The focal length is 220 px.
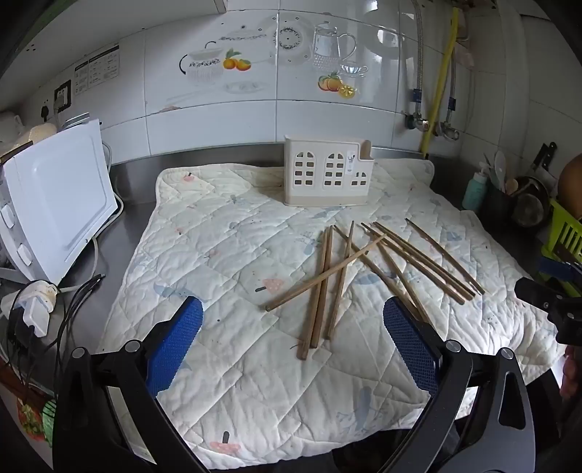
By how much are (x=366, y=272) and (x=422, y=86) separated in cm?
58.1

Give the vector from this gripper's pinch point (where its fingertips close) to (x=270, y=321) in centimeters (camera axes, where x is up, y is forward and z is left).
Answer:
(-6.2, 10.7, 2.5)

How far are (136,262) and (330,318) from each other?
0.309 m

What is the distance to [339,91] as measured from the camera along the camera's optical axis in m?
0.465

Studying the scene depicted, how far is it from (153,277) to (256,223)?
0.670ft

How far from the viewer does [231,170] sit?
50.1cm

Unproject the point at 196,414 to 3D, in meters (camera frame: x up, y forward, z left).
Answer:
(-0.162, 0.139, 0.087)

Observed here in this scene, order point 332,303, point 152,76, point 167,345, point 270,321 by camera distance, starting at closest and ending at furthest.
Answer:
1. point 167,345
2. point 270,321
3. point 332,303
4. point 152,76

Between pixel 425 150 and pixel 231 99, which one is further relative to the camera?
pixel 425 150

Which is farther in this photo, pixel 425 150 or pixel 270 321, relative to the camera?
pixel 425 150

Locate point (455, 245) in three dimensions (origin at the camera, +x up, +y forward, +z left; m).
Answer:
(-0.020, 0.363, -0.323)

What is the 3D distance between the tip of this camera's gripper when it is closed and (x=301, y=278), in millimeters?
168

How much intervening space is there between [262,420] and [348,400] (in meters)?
0.080

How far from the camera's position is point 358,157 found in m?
0.426

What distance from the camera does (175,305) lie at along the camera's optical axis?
24.1 cm

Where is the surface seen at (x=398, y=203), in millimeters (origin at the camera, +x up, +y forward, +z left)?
(79, 513, -263)

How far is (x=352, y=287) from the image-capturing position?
0.284m

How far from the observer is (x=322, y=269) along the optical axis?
308 millimetres

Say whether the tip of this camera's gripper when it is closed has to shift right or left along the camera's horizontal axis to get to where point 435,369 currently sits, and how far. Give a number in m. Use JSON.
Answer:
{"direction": "right", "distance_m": 0.049}

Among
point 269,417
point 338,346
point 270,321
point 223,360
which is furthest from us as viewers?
point 270,321

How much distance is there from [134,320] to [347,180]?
45.1cm

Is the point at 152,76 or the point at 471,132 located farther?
the point at 471,132

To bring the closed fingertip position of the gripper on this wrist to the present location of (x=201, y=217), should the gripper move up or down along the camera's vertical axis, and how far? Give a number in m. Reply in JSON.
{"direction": "up", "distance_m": 0.070}

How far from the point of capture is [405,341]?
0.265 feet

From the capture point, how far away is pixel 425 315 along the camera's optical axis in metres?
0.232

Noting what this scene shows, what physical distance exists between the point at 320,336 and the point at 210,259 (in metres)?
0.195

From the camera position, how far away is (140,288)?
0.839 feet
